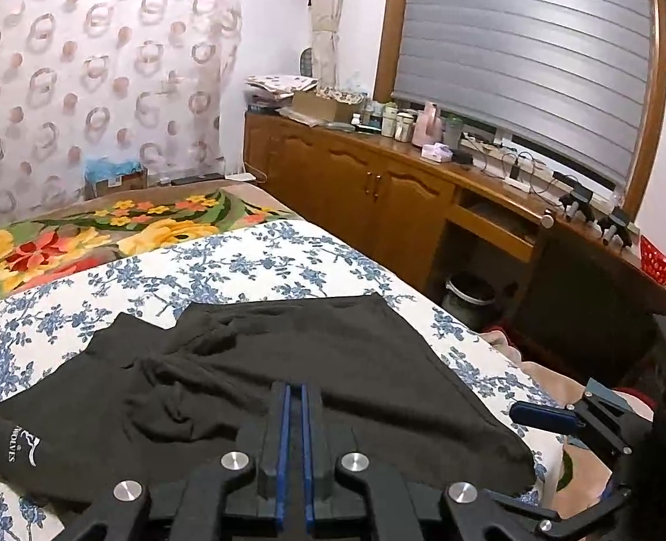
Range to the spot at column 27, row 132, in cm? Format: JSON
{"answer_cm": 121.1}
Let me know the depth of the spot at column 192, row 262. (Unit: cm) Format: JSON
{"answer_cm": 38.4}
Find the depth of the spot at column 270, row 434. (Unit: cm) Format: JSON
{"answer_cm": 8.2}
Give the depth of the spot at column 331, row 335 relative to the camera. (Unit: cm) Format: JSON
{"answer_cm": 31.3}
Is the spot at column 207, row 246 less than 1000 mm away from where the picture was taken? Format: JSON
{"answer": true}
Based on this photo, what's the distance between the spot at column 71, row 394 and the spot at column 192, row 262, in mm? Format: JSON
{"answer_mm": 217}
